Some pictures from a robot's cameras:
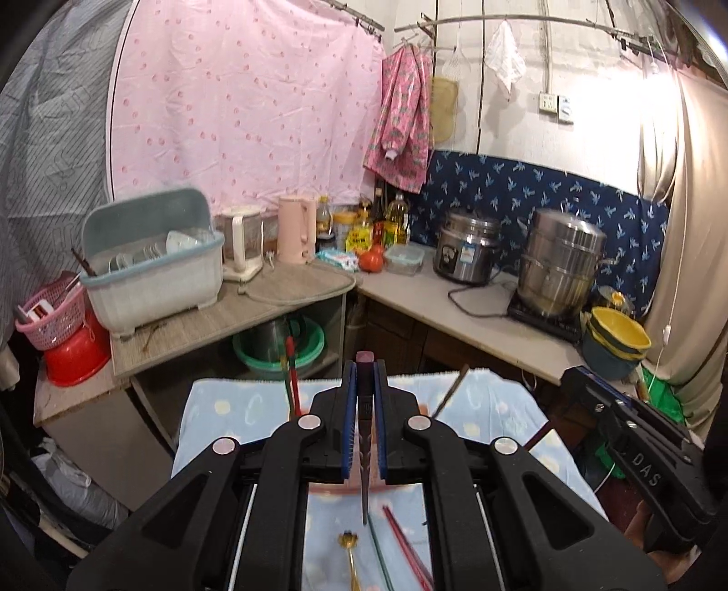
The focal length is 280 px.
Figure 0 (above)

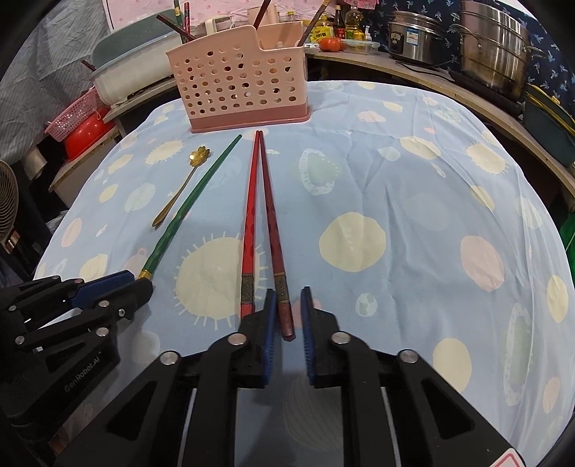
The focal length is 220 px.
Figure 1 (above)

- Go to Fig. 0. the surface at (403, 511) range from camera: 32.9cm
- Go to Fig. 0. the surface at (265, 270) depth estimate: 94.0cm
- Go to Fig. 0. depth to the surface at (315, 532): 29.0cm
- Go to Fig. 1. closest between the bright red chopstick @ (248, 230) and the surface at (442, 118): the bright red chopstick @ (248, 230)
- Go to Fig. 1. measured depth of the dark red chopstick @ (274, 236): 15.4cm
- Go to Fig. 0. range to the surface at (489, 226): 95.1cm
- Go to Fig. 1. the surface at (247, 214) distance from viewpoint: 17.0cm
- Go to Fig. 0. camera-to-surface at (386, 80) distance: 108.9cm
